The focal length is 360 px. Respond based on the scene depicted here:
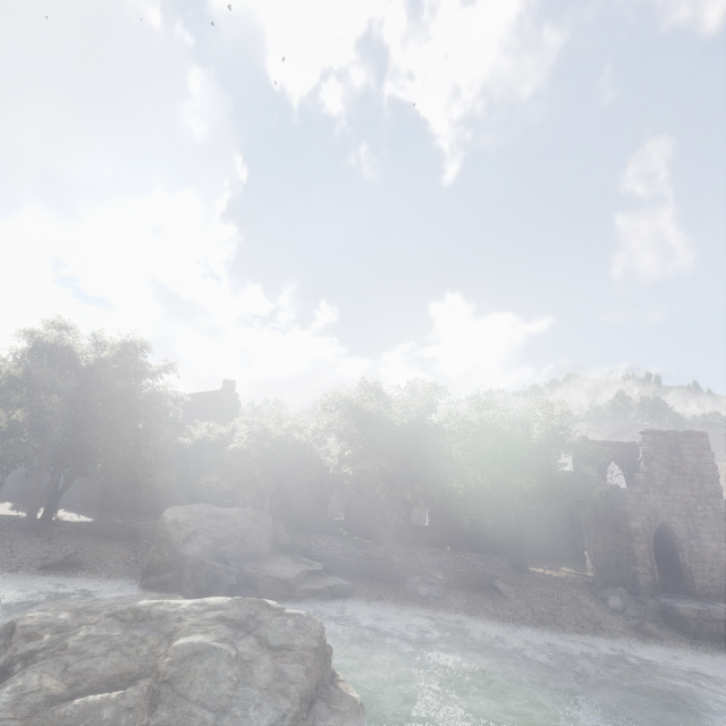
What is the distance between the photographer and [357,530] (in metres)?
35.3

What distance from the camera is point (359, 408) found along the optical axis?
2247cm

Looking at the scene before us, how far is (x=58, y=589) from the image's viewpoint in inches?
588

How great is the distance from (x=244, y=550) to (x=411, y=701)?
10.2 m

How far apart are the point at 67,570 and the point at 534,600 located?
76.9 ft

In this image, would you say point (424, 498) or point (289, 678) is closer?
point (289, 678)

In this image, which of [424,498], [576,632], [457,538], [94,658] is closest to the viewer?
[94,658]

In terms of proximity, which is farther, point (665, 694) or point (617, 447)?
point (617, 447)

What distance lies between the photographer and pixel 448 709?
38.8 feet

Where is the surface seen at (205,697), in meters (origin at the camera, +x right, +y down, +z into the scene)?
(-3.33, 7.07, 7.69)

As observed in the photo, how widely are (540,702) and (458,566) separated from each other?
11.5m

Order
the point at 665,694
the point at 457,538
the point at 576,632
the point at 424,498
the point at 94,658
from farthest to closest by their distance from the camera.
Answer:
the point at 457,538, the point at 424,498, the point at 576,632, the point at 665,694, the point at 94,658

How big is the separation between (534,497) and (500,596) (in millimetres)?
6844

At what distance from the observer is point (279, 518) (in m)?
35.4

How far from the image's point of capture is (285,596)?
16.4 metres

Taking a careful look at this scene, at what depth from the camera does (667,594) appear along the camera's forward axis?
21125 millimetres

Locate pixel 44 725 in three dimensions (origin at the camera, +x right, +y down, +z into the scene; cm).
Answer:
(-598, 681, 682)

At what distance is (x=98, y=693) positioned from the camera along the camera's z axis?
24.7ft

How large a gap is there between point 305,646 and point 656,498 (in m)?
24.3

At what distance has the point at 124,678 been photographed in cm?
783

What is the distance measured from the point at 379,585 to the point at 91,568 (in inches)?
555

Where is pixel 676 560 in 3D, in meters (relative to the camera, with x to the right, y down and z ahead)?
(21.93, 13.84, 25.38)

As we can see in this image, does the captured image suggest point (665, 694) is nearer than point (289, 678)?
No
